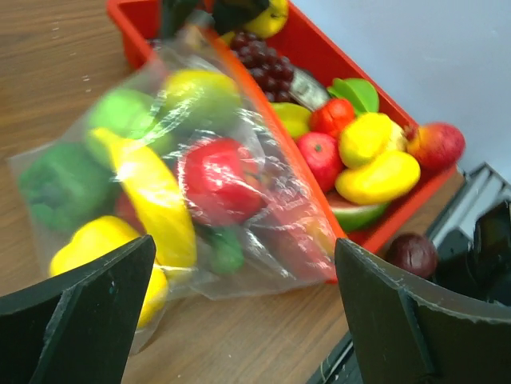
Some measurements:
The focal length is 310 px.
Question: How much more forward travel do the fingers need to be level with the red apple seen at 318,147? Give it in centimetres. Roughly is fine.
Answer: 21 centimetres in the pointing direction.

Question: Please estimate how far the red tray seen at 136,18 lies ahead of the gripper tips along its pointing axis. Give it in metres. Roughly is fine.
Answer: About 0.37 metres, forward only.

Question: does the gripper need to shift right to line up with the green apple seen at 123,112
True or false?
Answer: False.

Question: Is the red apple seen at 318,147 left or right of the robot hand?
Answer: Confirmed: right.

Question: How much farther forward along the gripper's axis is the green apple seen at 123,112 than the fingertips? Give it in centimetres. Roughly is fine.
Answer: It's 14 centimetres.

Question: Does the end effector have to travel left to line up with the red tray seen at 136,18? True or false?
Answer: True.

